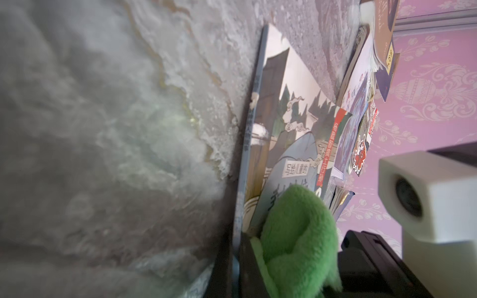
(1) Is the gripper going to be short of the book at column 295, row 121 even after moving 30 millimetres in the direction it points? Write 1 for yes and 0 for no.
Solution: 1
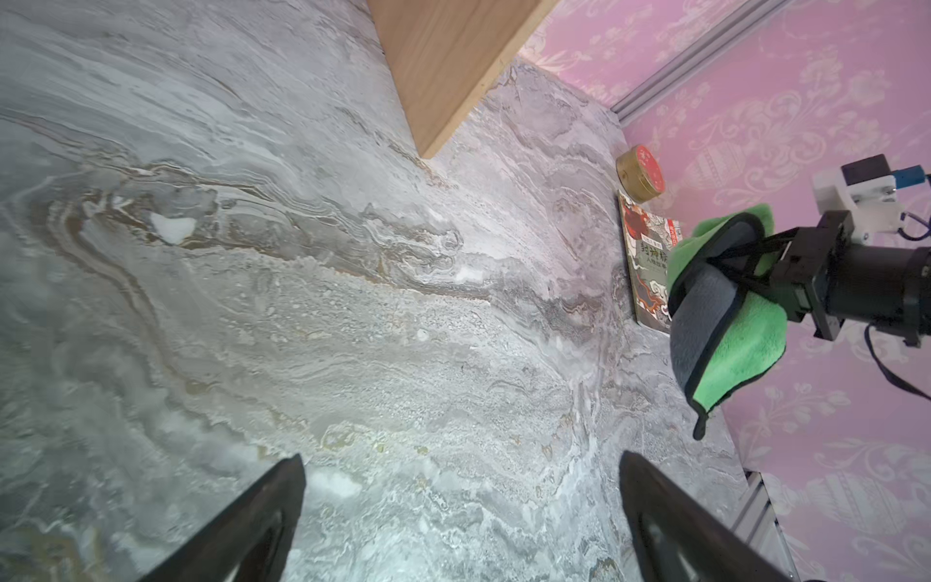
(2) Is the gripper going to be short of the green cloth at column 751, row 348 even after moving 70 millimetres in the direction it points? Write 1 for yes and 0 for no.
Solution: 1
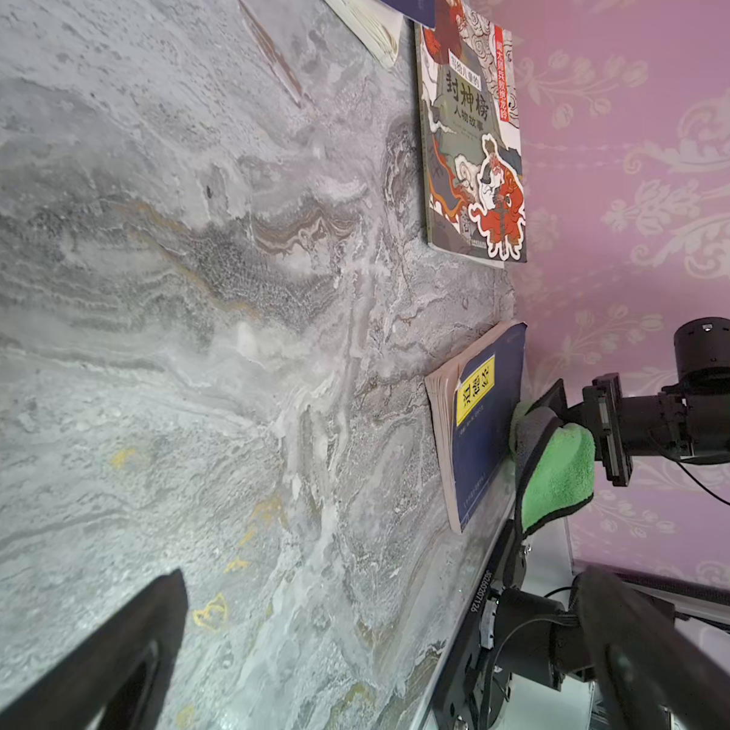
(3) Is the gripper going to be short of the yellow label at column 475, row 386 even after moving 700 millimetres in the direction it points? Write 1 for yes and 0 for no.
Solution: 0
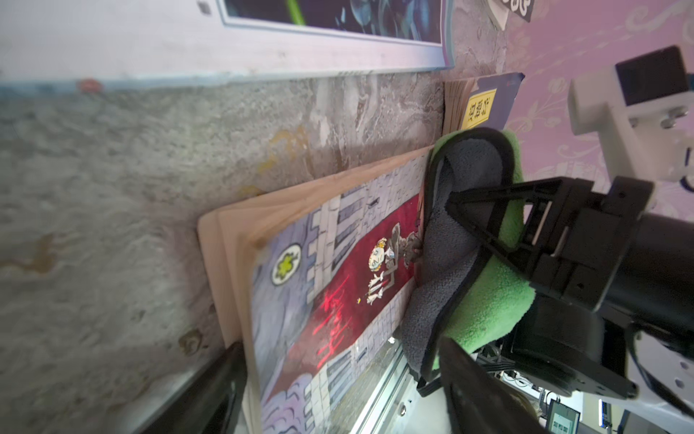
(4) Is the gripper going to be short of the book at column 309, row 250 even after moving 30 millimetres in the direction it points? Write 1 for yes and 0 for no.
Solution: 0
